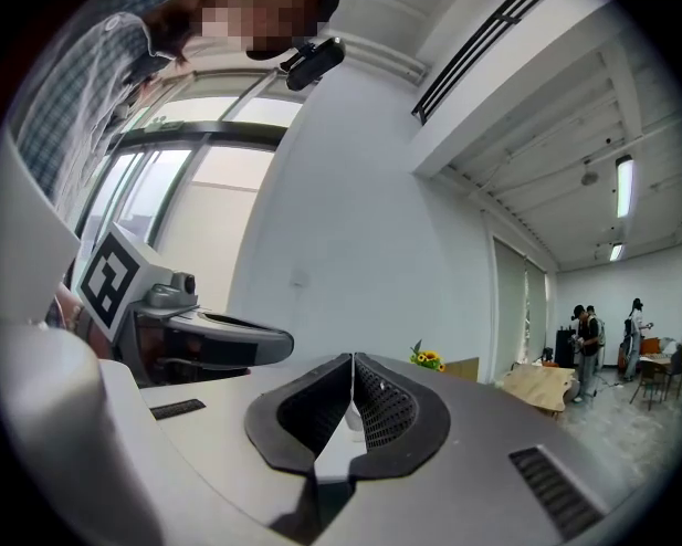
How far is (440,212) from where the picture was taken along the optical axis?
134.8 centimetres

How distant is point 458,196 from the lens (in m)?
1.484

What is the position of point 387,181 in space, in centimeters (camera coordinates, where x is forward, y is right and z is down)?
(124.2, 37.5, -75.1)

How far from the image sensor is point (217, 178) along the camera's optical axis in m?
1.235

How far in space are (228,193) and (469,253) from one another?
7.497 ft

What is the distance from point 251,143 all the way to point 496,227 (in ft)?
10.071

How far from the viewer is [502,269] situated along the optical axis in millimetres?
1823

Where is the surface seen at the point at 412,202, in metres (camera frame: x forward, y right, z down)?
(1.276, 0.601, -0.595)

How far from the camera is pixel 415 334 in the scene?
1.084m

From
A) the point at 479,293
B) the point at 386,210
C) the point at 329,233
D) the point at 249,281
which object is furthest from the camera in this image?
the point at 479,293

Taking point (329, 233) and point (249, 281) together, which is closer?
point (249, 281)

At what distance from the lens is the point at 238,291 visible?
84.6 cm

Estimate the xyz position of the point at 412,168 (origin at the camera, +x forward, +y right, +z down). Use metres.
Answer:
(1.327, 0.658, -0.976)

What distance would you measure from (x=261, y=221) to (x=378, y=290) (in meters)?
0.852

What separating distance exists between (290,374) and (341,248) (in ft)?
2.505

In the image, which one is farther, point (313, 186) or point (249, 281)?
point (313, 186)

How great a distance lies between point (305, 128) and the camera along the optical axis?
45.11 inches

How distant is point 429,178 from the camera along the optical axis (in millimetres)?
1364

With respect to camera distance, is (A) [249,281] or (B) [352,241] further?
(B) [352,241]

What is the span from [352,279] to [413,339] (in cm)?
62.5

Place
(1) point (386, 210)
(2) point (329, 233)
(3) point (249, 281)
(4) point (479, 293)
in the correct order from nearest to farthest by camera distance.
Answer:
(3) point (249, 281) < (2) point (329, 233) < (1) point (386, 210) < (4) point (479, 293)

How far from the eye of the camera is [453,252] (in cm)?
131.4

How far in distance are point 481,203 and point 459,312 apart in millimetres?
1332
